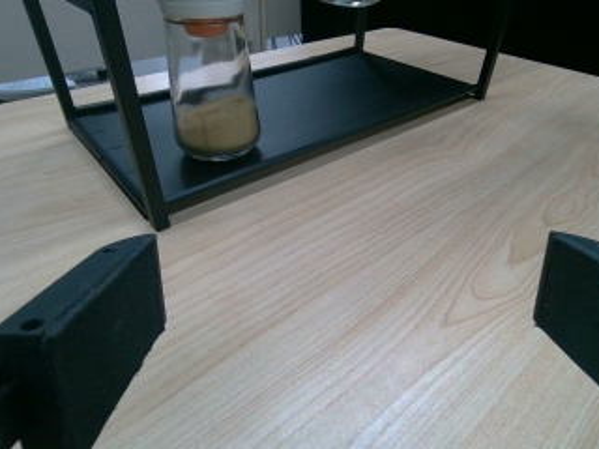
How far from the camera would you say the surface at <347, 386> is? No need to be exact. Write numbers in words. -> eight inches
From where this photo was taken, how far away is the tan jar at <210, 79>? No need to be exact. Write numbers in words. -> twelve inches
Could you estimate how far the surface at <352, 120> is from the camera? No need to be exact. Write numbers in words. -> seventeen inches
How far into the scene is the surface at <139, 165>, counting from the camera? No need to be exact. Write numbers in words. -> ten inches
